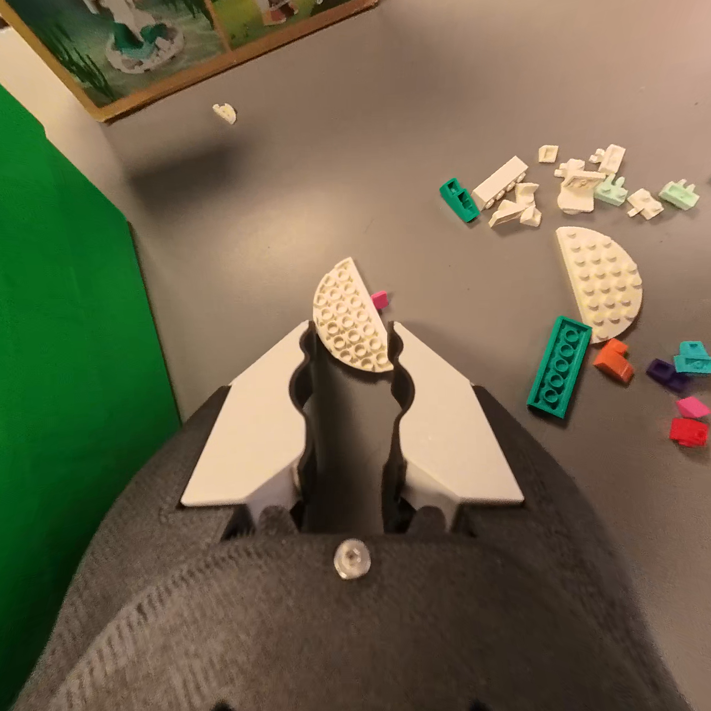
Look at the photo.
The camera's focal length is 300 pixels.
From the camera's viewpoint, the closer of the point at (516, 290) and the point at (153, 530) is the point at (153, 530).
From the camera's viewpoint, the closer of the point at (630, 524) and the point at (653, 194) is the point at (630, 524).
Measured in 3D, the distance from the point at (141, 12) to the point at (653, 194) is 11.3 inches.
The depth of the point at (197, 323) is 6.3 inches.
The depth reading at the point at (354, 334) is 6.0 inches.
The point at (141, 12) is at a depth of 6.0 inches.
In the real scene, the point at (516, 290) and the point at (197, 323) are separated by 6.7 inches, point to point.
